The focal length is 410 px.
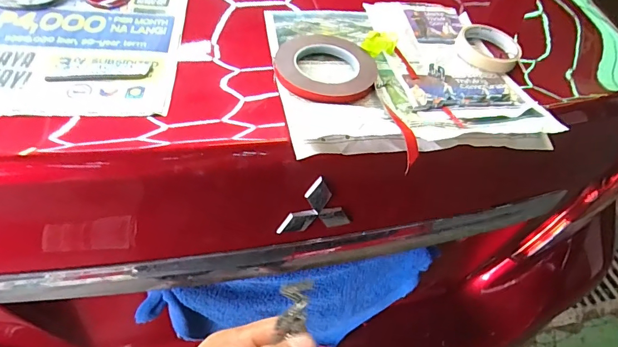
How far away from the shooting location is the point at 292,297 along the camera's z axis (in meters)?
0.630

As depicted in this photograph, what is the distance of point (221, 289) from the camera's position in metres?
0.591

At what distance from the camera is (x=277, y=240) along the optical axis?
1.660 ft

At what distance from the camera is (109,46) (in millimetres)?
506

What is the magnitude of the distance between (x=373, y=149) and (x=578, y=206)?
0.541 meters

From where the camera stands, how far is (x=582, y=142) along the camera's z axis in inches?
29.79

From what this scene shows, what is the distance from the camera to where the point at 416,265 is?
0.669 metres

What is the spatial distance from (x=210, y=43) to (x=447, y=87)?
311 mm

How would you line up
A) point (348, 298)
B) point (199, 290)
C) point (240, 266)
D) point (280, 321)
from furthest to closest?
1. point (348, 298)
2. point (199, 290)
3. point (240, 266)
4. point (280, 321)

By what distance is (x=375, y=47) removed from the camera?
541 millimetres

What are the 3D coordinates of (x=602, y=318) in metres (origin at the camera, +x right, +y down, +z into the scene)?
(1.176, 0.584, 1.644)

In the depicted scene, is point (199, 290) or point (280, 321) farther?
point (199, 290)

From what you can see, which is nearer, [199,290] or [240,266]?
[240,266]

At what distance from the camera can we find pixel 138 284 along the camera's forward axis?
52.5 cm

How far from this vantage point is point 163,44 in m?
0.516

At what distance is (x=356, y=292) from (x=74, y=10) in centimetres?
57.8

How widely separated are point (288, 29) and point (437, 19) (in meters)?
0.244

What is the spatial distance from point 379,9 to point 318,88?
0.743 feet

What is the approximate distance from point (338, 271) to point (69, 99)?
0.417 meters

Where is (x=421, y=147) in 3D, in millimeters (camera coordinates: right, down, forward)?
(124, -29, 454)

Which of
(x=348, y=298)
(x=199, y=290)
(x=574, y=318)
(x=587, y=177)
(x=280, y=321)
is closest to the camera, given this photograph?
(x=280, y=321)

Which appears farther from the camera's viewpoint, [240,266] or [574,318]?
[574,318]

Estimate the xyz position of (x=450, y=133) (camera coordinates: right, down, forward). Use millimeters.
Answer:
(156, -44, 452)
